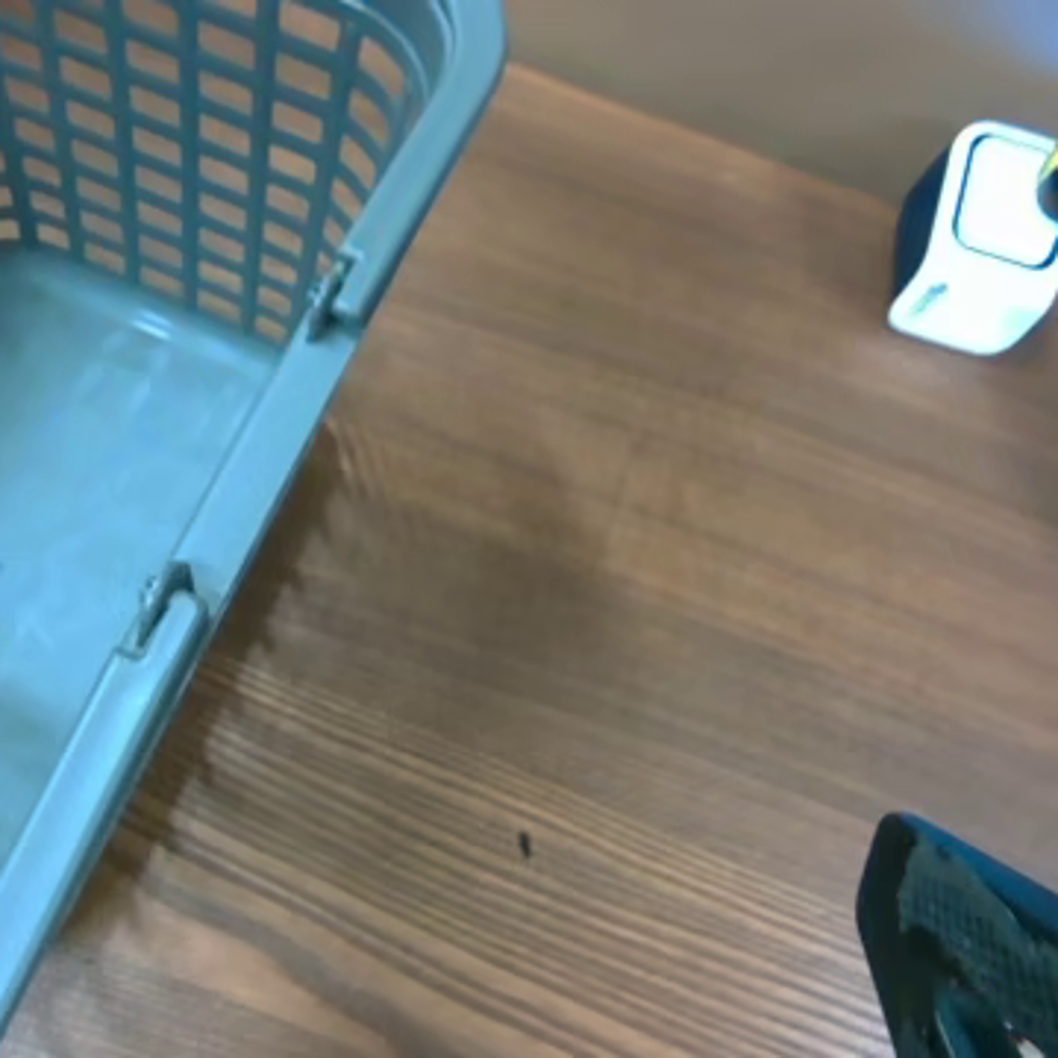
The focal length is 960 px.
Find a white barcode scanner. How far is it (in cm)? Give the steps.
Position in the image: (983, 245)
Edge pixels: (955, 349), (1011, 127)
Apparent size = √((1011 - 955)² + (349 - 127)²) = 229 px
Actual size ≈ 14.6 cm
Distance from the camera = focal length × actual size / apparent size = 960 × 14.6 / 229 = 61.2 cm
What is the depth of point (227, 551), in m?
0.236
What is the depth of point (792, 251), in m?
0.676
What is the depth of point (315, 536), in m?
0.539
